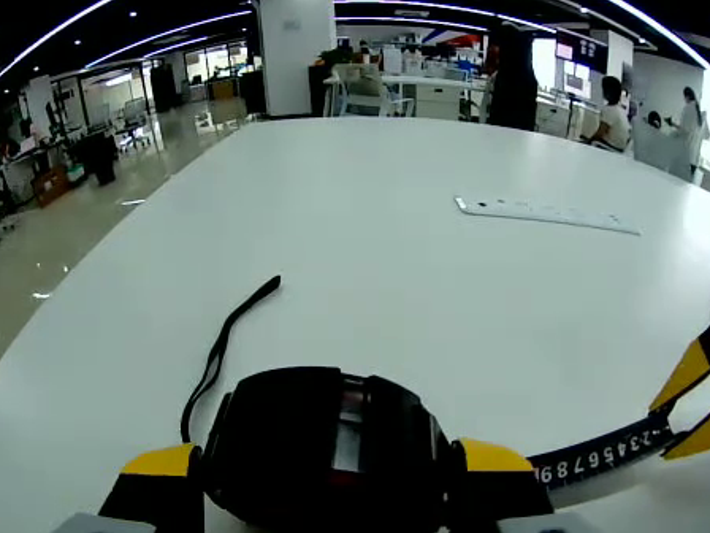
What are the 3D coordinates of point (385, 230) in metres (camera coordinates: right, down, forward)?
(0.030, -0.035, 0.326)

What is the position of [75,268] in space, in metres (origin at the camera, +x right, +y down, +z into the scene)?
(-0.321, -0.005, 0.286)

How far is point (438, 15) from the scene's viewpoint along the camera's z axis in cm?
461.6

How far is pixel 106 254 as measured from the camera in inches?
12.08

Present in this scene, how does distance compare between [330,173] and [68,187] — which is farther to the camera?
[68,187]

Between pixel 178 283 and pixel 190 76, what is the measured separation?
247.57 inches

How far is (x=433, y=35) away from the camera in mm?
4826

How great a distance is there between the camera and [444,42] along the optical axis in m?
4.796

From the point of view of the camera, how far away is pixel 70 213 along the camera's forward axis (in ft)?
8.057

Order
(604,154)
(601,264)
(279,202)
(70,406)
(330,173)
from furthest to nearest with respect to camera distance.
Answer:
(604,154) → (330,173) → (279,202) → (601,264) → (70,406)

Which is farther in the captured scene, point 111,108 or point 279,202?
point 111,108

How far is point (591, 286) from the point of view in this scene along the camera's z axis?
0.256 meters

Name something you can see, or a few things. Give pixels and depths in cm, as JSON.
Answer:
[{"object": "black tape measure case", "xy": [325, 456], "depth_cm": 7.1}]

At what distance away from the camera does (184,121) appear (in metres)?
4.392

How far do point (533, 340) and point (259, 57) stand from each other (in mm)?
5895

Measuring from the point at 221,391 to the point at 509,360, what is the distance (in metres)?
0.181

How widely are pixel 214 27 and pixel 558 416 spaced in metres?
6.465

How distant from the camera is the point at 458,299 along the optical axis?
0.243 meters
